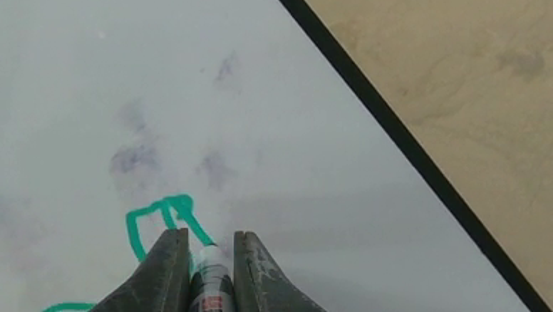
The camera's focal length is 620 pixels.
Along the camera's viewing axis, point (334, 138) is 6.5 inches out.
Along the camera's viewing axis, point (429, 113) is 13.2 inches out.
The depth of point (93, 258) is 6.3 inches.
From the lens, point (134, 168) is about 6.2 inches away.
